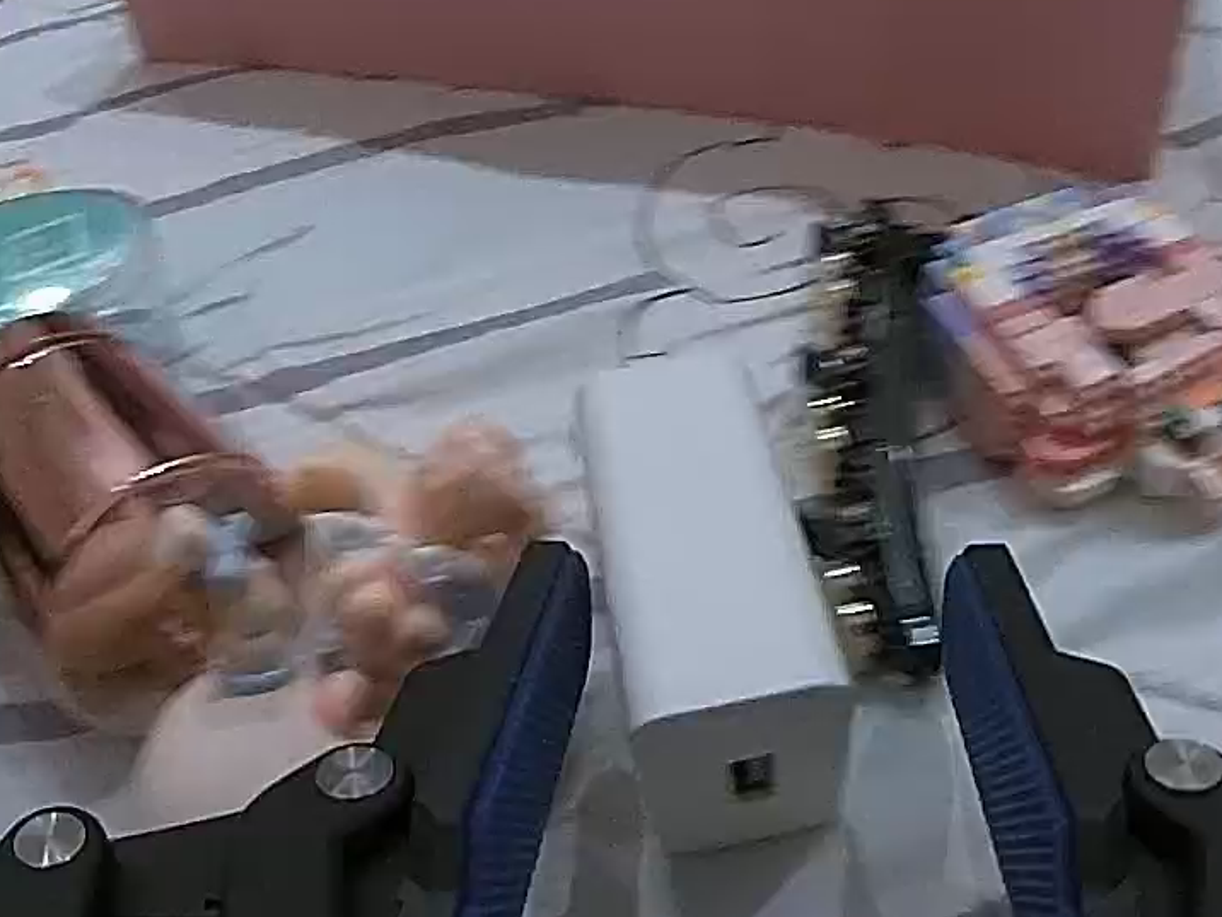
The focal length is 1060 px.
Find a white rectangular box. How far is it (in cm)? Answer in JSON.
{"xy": [738, 687], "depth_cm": 9.6}
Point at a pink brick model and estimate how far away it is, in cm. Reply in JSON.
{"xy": [1106, 354], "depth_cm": 14.7}
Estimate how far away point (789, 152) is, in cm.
21.5
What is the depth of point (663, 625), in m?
0.102
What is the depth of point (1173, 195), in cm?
20.3
